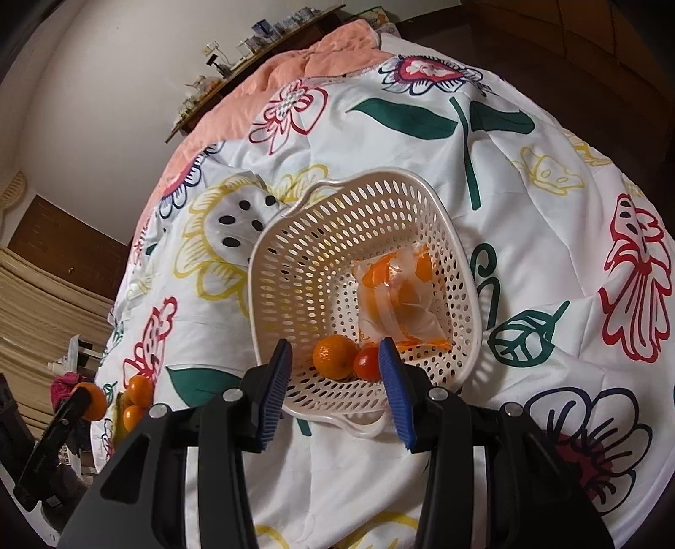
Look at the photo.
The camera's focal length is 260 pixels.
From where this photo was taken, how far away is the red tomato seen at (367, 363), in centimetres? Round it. Roughly 19 centimetres
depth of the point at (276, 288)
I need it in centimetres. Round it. Roughly 23 centimetres
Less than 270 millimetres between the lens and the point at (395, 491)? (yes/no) Yes
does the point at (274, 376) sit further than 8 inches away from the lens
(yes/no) No
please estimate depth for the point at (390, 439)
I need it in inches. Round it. Roughly 6 inches
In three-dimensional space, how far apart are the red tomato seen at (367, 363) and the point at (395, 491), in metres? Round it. Roughly 0.10 metres
